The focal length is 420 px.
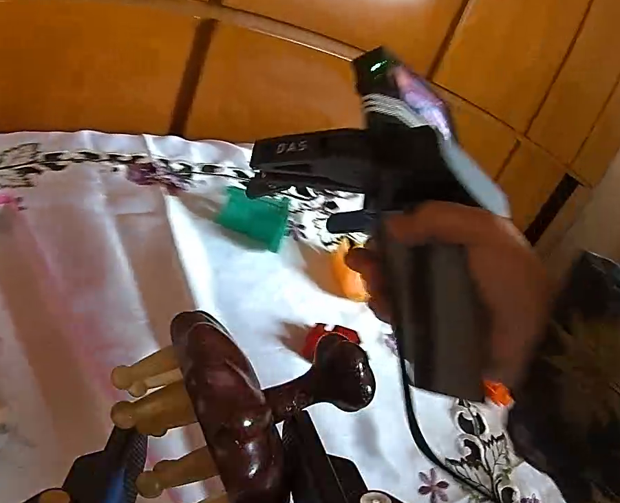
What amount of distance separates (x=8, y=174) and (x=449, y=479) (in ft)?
1.416

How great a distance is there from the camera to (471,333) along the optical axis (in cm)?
17.7

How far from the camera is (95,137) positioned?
0.401m

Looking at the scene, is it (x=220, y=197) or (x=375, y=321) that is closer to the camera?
(x=375, y=321)

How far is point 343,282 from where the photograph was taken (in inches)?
14.87

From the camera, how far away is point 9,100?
0.369m

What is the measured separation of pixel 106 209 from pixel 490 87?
0.744m

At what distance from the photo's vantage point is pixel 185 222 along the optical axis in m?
0.347

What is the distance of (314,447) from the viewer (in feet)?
0.294

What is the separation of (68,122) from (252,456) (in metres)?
0.486

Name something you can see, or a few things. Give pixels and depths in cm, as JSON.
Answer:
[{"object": "dark brown wooden massager", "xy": [240, 427], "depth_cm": 8.3}, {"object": "bench", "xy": [106, 240], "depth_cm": 28.9}]

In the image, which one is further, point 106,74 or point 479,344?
point 106,74

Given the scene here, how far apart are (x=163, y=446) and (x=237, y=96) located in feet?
1.497

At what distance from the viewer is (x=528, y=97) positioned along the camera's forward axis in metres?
0.821

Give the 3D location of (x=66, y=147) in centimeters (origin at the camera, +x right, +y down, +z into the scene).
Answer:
(-23.4, -11.2, 36.3)

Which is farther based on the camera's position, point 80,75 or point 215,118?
point 215,118

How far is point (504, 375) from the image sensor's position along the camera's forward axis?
167 mm

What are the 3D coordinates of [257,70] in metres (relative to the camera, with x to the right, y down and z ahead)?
(-0.057, -0.238, 0.517)
